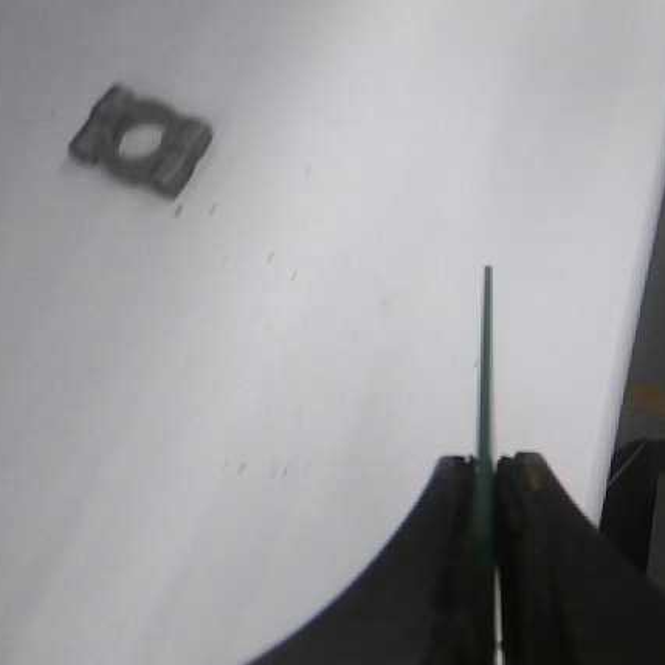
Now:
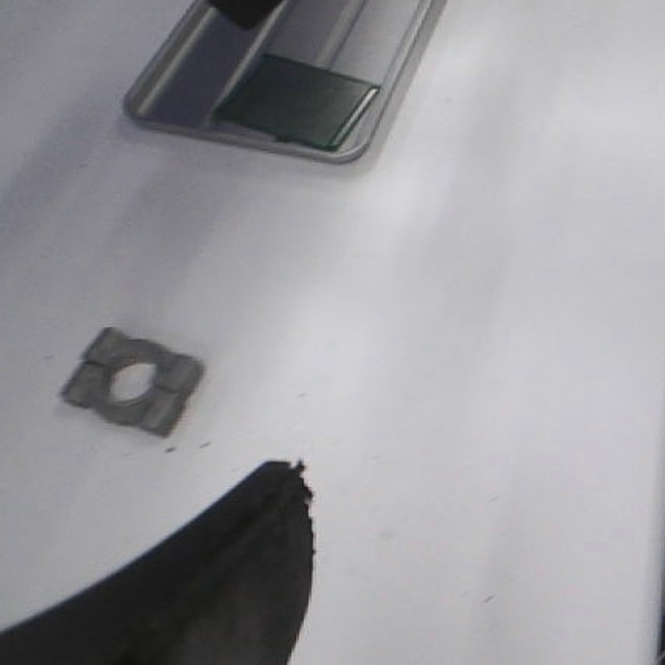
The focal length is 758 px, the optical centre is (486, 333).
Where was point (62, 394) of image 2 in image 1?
[70, 146]
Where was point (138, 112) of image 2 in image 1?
out of view
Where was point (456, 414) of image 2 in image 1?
[456, 198]
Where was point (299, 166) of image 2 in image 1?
out of view
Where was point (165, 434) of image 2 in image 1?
[173, 194]
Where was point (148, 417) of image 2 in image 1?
[157, 175]
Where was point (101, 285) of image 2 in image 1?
[100, 51]
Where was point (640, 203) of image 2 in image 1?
[639, 18]
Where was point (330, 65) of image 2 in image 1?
out of view
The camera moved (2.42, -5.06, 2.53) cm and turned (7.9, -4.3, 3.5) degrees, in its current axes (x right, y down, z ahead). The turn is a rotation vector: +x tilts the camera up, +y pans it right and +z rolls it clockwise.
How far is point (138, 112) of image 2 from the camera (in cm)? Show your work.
In image 1: out of view, so can't triangulate
Depth by eye ≈ 44.5 cm
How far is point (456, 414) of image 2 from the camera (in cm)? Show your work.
In image 1: (456, 198)
Lens distortion: small
Corrected for the turn = (456, 198) rotated by (-7.9, 4.3, -3.5) degrees = (508, 304)
Shift in y = 304 − 414 = -110 px
Pixels from centre = 304 − 333 = -29 px
Depth = (focal length × move down − pixels from centre × move ahead) ÷ shift = (758 × (-5.06) − (-29) × 2.53) ÷ (-110) = (-3835.48 − (-73.37)) ÷ (-110) = -3762.11 ÷ (-110) = 34.2 cm
